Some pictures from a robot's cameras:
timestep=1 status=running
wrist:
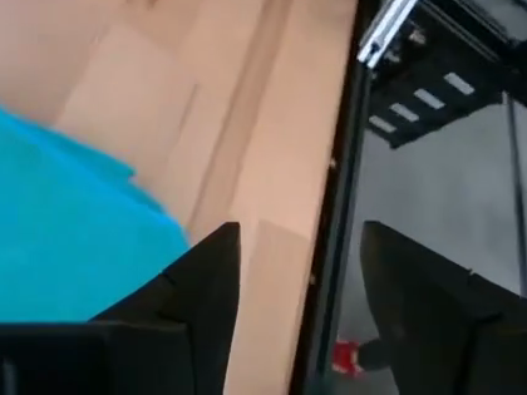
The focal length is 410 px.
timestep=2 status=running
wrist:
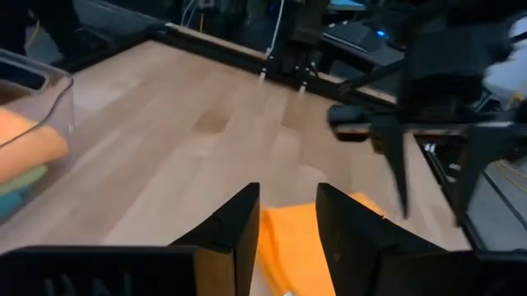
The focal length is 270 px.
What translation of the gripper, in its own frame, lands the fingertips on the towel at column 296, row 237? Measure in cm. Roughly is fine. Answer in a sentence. The three-part move needed to put the fingertips on the towel at column 296, row 237 is 3 centimeters to the right, 15 centimeters down and 17 centimeters forward.
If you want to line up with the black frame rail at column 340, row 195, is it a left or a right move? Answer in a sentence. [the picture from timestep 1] To line up with the black frame rail at column 340, row 195, the gripper must shift right.
